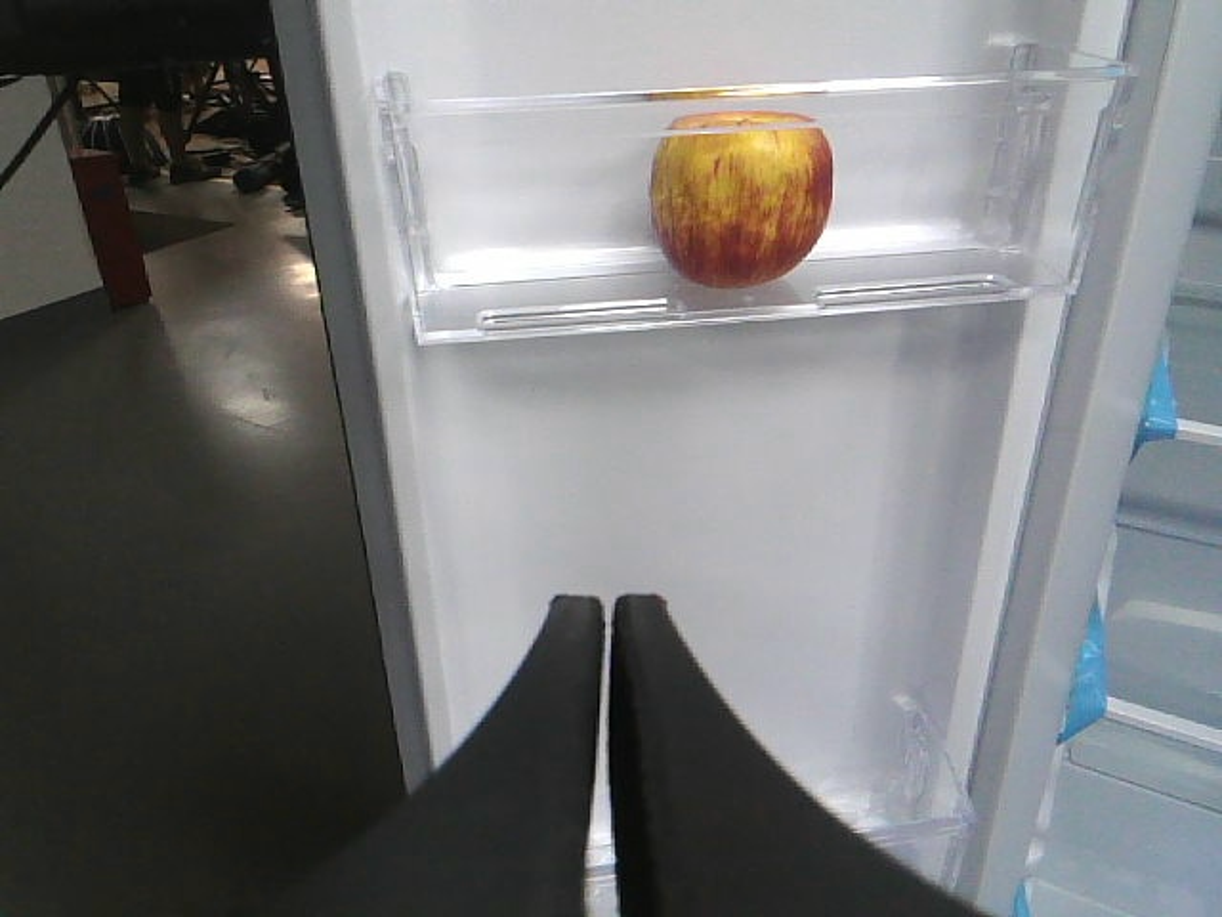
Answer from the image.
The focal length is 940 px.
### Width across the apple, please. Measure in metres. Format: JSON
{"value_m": 0.071}

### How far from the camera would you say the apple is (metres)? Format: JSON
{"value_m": 0.350}

